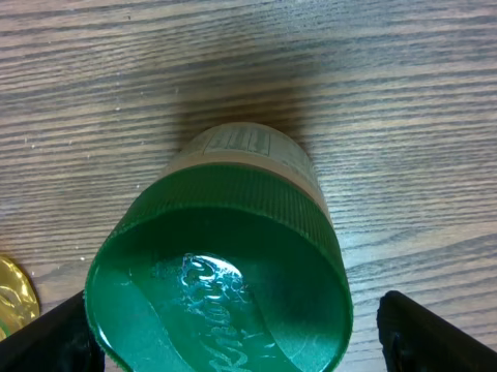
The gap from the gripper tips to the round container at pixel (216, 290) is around 2 cm.
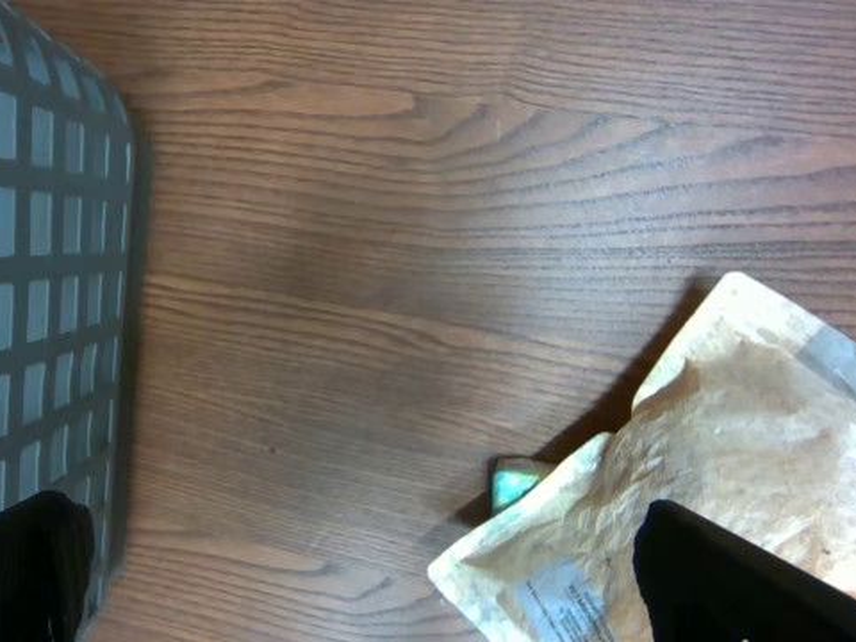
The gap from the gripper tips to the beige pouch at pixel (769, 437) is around 22 cm.
